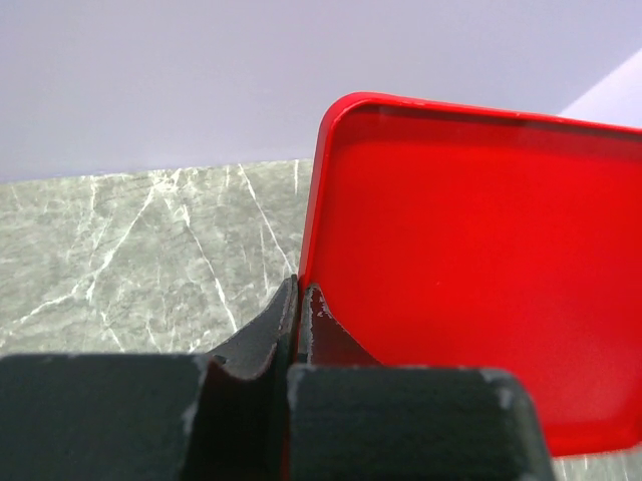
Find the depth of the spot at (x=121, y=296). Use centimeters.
Around 44.8 cm.
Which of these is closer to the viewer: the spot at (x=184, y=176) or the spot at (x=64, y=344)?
The spot at (x=64, y=344).
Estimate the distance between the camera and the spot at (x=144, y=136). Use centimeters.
Around 47.1 cm.
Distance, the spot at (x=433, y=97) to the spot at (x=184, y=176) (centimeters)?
Around 38.7 cm.
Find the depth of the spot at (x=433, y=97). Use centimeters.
Around 59.4 cm.
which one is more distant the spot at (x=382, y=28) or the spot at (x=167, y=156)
The spot at (x=167, y=156).
